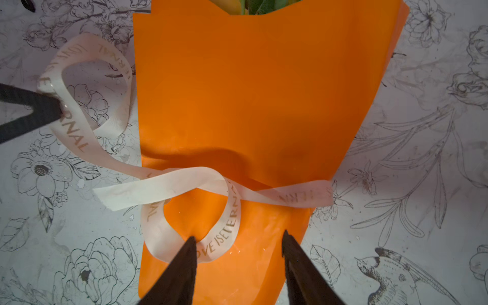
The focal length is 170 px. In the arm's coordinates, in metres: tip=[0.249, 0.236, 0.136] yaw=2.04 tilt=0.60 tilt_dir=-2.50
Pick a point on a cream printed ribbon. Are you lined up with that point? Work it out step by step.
Cream printed ribbon: at (77, 130)
Going straight down, the gripper lands at: (247, 211)
Gap right in the image ≈ -0.140 m
Gap up in the image ≈ 0.071 m
Image right, in the arm's axes = (cos(yaw), sin(yaw)) = (cos(2.04), sin(2.04)) = (-0.452, 0.892)
Image up, in the arm's axes = (-sin(yaw), cos(yaw)) = (-0.892, -0.452)
Move = gap right · image right + gap up · image up = -0.140 · (-0.452, 0.892) + 0.071 · (-0.892, -0.452) = (0.000, -0.157) m
Goal = tip + move = (0.249, 0.236) + (0.000, -0.157) = (0.249, 0.079) m
Distance to move = √(0.000² + (-0.157)²) = 0.157 m
Lined up (within 0.02 m)? 0.157 ≥ 0.02, so no
